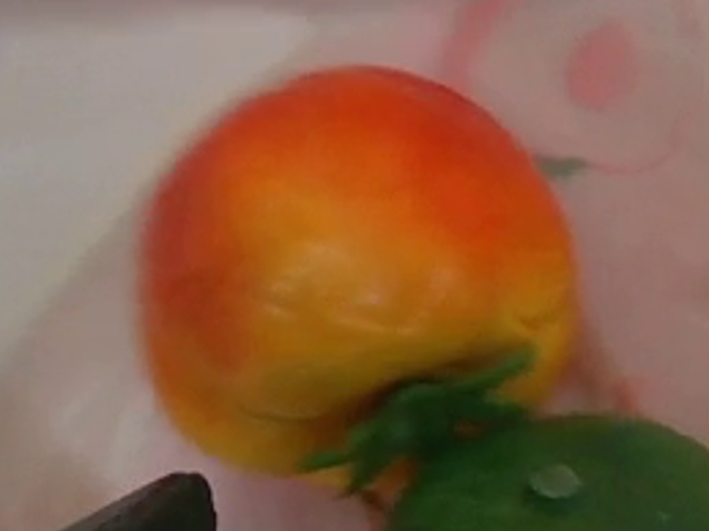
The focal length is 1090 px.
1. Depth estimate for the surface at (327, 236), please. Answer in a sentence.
The surface at (327, 236) sits about 16.2 cm away.
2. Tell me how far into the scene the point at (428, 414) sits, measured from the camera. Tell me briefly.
17.3 cm from the camera.
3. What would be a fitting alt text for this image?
A blurry close-up of a round red-orange and yellow fruit with a green leafy top, beside a smooth green object.
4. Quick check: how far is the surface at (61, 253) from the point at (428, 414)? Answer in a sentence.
It's about 12.1 cm.
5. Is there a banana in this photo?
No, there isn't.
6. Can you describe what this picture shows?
A round, tomato-like object shaded from red-orange to yellow, with a green leafy top, lies on a pale pinkish patterned surface next to a rounded green object, with a dark tip poking in at the bottom left.
